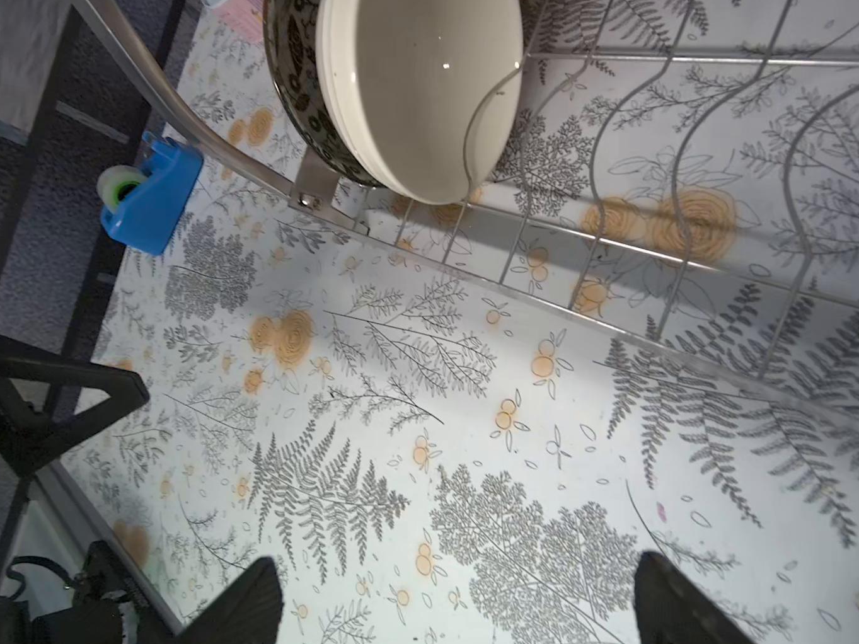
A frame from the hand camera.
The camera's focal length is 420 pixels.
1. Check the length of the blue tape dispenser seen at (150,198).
About 11 cm.
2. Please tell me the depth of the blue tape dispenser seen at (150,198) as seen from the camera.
Roughly 45 cm from the viewpoint.
